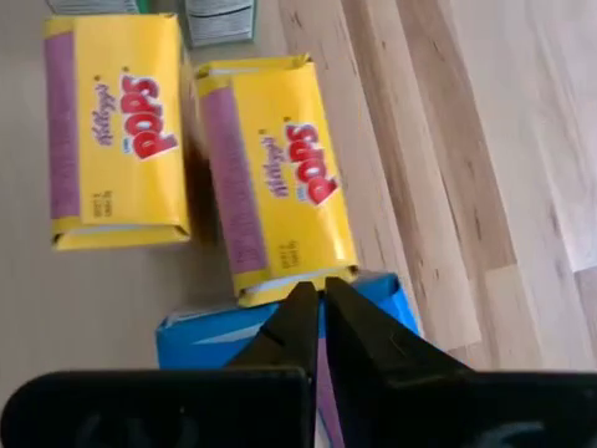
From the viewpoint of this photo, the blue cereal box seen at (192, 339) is 118 millimetres away.
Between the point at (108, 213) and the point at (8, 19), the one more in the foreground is the point at (108, 213).
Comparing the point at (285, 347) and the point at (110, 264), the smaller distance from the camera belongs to the point at (285, 347).
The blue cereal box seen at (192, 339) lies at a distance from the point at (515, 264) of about 284 millimetres.
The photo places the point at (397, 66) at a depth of 318 millimetres.
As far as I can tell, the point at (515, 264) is 319 millimetres from the camera.
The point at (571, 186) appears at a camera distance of 331 millimetres.
